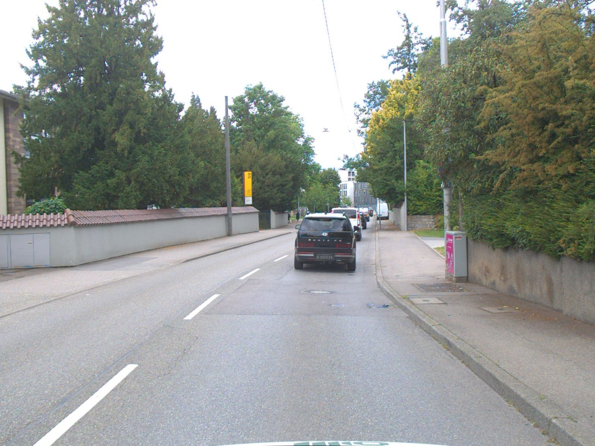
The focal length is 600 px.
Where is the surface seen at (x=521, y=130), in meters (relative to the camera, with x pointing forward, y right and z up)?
(9.65, 3.63, 1.44)

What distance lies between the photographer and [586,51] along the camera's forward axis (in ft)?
24.2

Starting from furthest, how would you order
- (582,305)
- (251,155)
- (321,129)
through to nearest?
(251,155) > (321,129) > (582,305)

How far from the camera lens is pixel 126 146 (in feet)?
89.0

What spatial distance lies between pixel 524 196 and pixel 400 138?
1556 inches

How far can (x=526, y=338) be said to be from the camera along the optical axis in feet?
23.8

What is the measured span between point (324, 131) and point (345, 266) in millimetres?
26871

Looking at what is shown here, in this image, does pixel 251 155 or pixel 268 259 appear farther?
pixel 251 155

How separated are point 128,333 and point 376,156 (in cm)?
4455

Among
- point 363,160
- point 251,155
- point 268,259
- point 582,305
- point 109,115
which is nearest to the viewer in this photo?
point 582,305

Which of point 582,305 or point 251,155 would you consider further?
point 251,155

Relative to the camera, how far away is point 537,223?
9078 millimetres

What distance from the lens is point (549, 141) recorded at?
8.78m

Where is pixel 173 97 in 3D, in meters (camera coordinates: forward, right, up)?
(33.47, -6.87, 6.68)

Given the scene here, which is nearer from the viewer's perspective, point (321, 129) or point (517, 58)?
point (517, 58)

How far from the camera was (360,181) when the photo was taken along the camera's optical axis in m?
53.4

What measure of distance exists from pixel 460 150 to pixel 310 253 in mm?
7034

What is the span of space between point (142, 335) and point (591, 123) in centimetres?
664

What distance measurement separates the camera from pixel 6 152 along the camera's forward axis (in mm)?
36491

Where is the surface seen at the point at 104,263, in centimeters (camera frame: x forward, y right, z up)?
(2202, -703, -141)

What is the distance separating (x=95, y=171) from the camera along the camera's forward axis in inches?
1082

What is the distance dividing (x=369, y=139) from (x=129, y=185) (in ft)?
78.4

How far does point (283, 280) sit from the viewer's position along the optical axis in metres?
15.6
